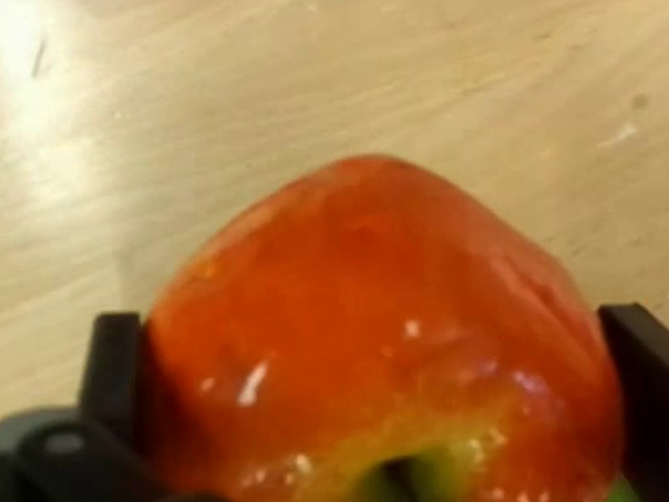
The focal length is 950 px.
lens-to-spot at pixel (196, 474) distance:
13.3cm
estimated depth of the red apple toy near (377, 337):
13.4cm
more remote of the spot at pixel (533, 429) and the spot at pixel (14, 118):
the spot at pixel (14, 118)
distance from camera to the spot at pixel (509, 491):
13.7cm
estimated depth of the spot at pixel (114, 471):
10.6cm
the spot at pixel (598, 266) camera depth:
26.0cm
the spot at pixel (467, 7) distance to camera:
25.5cm
